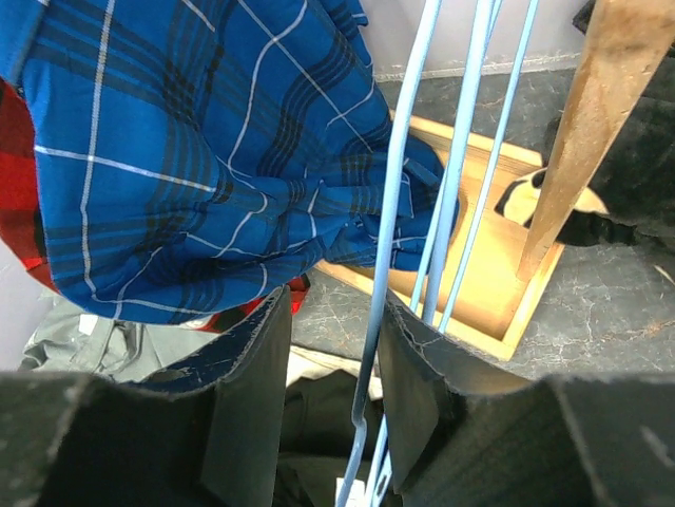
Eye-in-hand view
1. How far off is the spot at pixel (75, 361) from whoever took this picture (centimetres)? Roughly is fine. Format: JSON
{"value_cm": 66}
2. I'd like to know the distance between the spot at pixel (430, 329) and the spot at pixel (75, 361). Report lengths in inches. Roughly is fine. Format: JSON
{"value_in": 29}
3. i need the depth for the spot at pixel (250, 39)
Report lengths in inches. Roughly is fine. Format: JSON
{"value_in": 13}
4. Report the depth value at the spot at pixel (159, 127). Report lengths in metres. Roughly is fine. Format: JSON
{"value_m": 0.26}
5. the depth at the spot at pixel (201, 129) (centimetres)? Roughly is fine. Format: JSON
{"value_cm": 32}
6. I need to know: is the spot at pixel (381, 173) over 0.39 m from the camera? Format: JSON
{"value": true}
